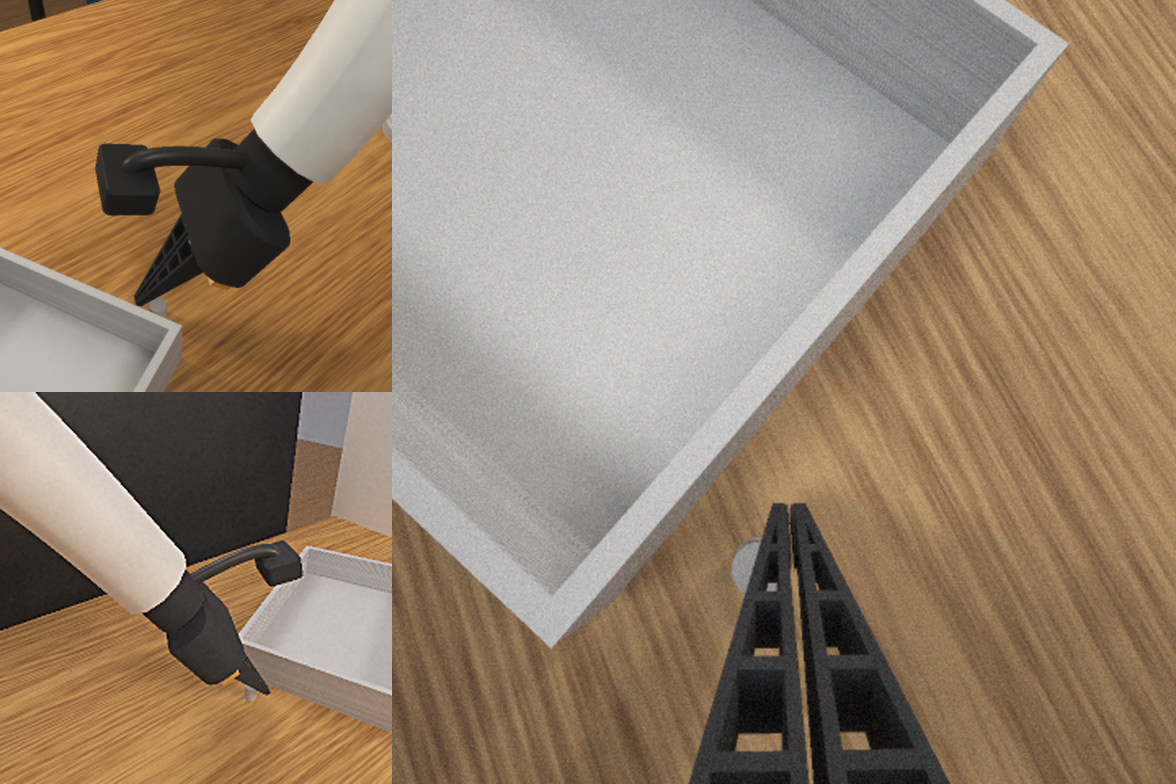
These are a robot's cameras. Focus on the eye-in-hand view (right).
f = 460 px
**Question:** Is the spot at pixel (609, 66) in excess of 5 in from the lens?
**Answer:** yes

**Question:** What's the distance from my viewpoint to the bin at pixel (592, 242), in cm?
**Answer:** It's about 18.7 cm away.

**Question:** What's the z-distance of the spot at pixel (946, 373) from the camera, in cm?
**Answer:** Approximately 19.0 cm.

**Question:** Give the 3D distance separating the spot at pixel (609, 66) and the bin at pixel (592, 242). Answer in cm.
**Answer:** ~8.7 cm

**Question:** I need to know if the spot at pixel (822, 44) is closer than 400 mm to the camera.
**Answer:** yes

